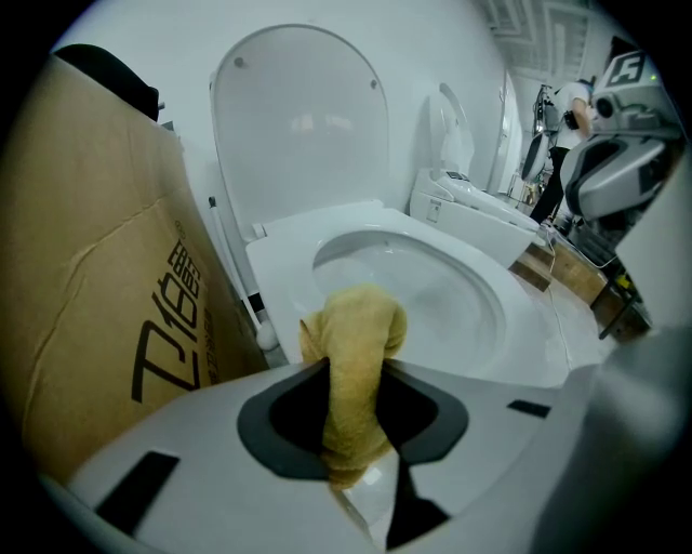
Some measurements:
Input: What's the camera depth reading for pixel column 298, row 277?
Output: Pixel column 298, row 277 sits about 7.8 inches away.
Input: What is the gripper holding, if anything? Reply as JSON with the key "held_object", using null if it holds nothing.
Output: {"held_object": "yellow cloth"}
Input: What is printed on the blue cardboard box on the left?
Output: The cardboard box on the left is brown, not blue, and it has large black Chinese characters printed on it.
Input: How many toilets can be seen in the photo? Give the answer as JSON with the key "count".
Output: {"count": 2}
Input: How far are the yellow cloth at column 354, row 335 and the lid at column 303, row 130 from each other?
Output: Roughly 12.8 inches.
Input: Say the depth of the lid at column 303, row 130.
Output: 8.6 inches from the camera.
Input: Depth-wise, pixel column 217, row 268 or the yellow cloth at column 354, row 335: which comes first?
Output: The yellow cloth at column 354, row 335 is nearer.
